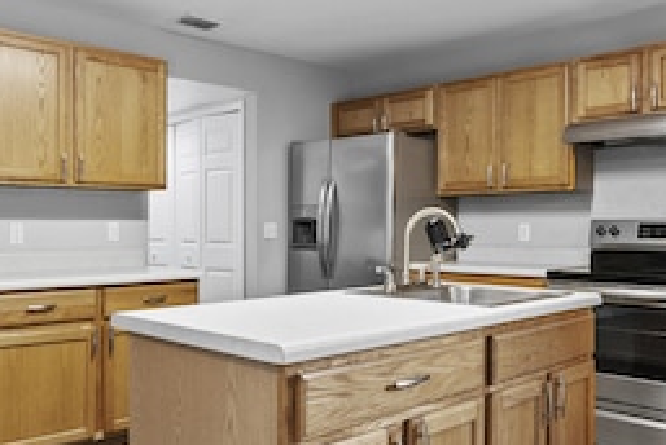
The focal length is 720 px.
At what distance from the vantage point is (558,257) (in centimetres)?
483

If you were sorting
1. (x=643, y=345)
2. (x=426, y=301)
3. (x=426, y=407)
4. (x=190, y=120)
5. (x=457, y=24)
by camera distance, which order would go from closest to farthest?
1. (x=426, y=407)
2. (x=426, y=301)
3. (x=643, y=345)
4. (x=457, y=24)
5. (x=190, y=120)

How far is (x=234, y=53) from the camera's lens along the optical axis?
5.02 meters

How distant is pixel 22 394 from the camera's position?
3.09 m

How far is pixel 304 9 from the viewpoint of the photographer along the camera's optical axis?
428 cm

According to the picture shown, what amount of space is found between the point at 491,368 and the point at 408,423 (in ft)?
1.38

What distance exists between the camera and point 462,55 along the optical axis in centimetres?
530

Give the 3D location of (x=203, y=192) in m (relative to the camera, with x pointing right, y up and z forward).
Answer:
(-1.06, 0.24, 5.62)

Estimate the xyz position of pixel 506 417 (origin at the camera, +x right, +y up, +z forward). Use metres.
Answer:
(0.49, -0.57, 2.19)

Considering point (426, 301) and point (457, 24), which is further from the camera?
point (457, 24)

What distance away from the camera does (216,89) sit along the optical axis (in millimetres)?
5071

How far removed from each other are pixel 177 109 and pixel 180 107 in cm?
5

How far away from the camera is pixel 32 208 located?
148 inches

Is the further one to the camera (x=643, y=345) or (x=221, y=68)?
(x=221, y=68)

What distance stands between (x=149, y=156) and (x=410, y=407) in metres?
2.60

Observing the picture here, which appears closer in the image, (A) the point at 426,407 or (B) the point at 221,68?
(A) the point at 426,407

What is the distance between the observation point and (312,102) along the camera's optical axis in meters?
5.67

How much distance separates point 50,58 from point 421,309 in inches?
96.7

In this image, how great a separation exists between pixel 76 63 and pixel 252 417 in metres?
2.68

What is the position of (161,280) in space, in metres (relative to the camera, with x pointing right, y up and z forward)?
(-0.91, -0.30, 3.65)

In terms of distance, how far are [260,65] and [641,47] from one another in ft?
8.04

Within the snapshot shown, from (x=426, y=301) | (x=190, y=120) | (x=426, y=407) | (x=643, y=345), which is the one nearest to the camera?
(x=426, y=407)

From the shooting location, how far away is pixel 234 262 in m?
5.24
